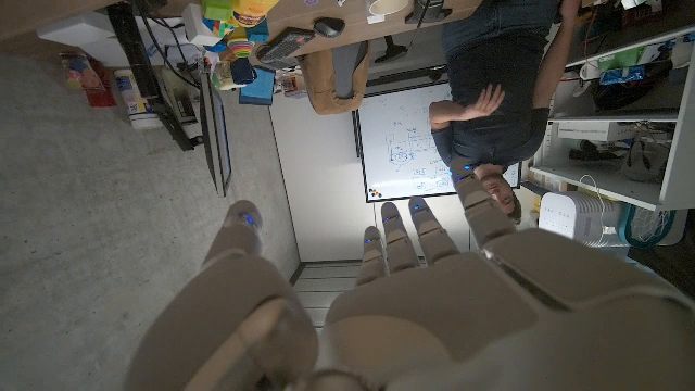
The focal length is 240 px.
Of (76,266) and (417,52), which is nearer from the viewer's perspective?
(76,266)

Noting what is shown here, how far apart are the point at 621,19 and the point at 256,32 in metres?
1.987

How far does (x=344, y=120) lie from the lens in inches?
83.73

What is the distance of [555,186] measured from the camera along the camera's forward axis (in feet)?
5.632

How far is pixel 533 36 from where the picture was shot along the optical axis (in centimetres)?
91.2

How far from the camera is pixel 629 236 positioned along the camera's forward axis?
52.24 inches

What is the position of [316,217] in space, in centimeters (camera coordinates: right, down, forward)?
(-32.8, 9.6, 245.7)

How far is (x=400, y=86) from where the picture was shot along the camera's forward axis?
1.765 meters

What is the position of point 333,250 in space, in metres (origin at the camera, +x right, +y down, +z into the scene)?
(-0.155, 0.413, 2.526)

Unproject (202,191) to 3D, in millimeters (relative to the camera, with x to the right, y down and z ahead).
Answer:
(-847, -84, 1394)

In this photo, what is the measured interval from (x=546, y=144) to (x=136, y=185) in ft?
8.137

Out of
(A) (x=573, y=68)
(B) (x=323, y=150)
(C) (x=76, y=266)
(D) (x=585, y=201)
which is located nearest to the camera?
(C) (x=76, y=266)

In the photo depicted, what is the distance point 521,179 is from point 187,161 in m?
2.389

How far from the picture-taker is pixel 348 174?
7.419 feet

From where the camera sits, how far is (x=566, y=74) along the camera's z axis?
5.118ft

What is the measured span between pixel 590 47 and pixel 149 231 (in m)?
2.654

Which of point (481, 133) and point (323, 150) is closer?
point (481, 133)

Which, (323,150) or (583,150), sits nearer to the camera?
(583,150)

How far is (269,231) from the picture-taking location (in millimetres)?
2108

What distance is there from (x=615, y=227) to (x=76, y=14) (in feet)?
7.387

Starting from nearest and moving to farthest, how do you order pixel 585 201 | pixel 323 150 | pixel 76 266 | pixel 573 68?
pixel 76 266, pixel 585 201, pixel 573 68, pixel 323 150

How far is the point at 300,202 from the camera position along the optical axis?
2440 mm

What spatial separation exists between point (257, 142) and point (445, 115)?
155.7 cm
